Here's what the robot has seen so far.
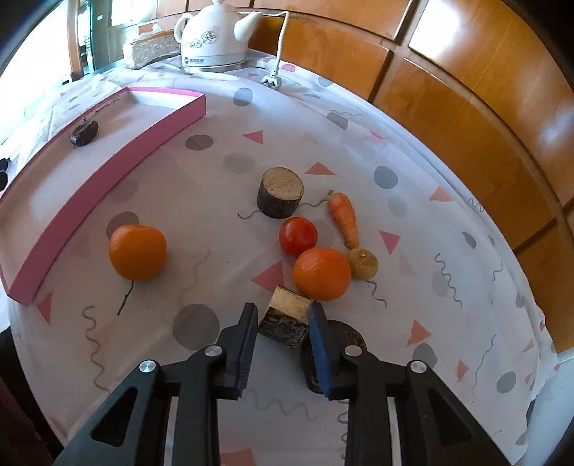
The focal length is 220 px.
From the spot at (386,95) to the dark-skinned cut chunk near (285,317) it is 15.3 in.
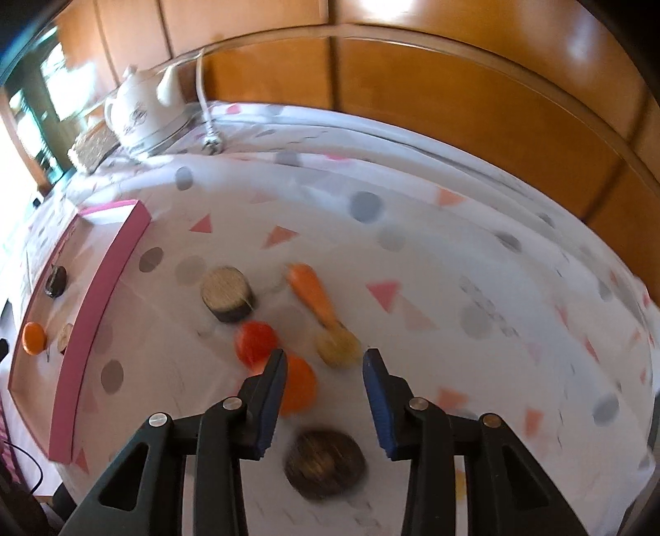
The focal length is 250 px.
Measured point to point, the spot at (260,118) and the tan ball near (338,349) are 14.7 in apart.
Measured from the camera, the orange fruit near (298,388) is 5.1 in away.
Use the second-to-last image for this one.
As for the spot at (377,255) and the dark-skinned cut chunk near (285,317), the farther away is the spot at (377,255).
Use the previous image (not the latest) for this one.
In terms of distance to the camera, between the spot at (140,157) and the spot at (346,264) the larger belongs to the spot at (140,157).
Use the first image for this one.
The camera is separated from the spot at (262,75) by 13.6 in.
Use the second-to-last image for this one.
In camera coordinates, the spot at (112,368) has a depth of 3.9 in.
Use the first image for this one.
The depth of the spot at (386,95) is 11.1 in.
